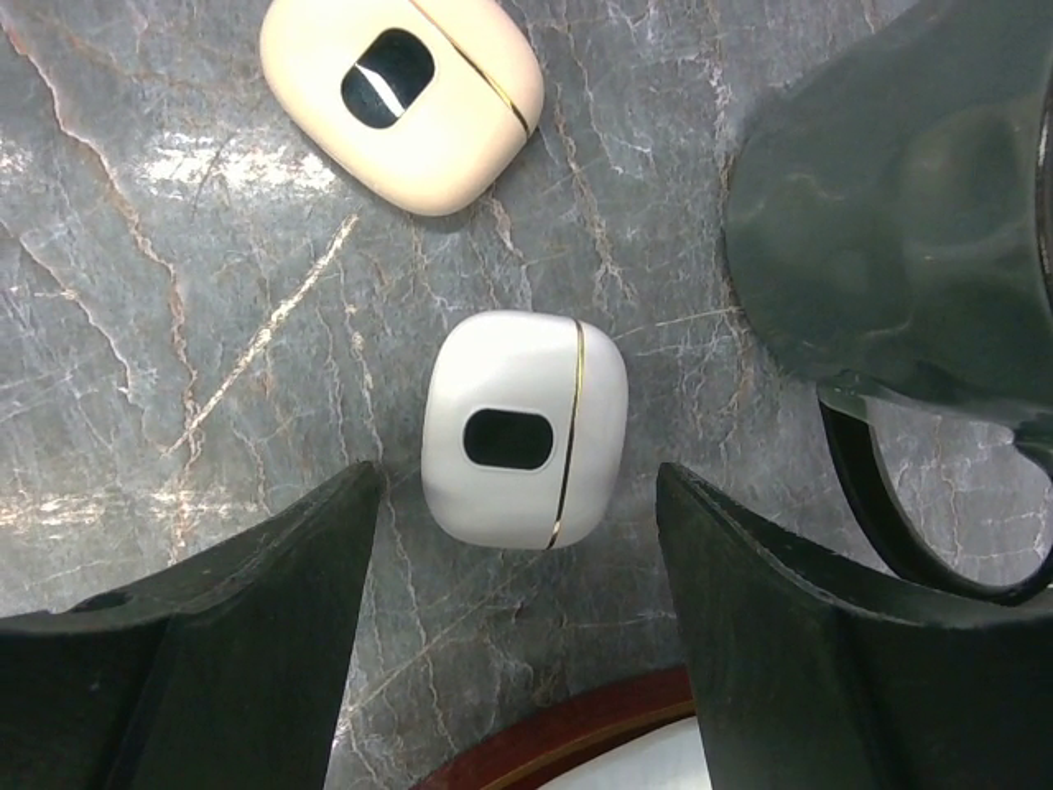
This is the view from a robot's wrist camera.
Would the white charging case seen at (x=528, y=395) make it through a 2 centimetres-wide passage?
nope
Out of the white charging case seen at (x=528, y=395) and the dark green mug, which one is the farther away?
the white charging case
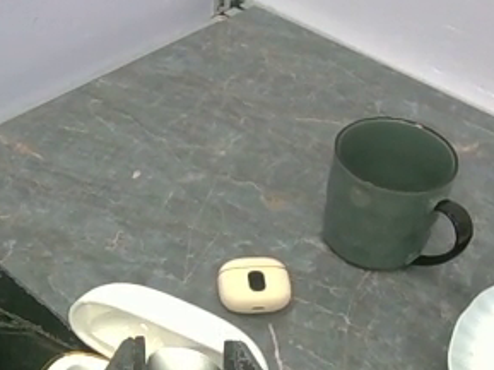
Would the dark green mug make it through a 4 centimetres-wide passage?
nope
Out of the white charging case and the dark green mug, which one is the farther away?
the dark green mug
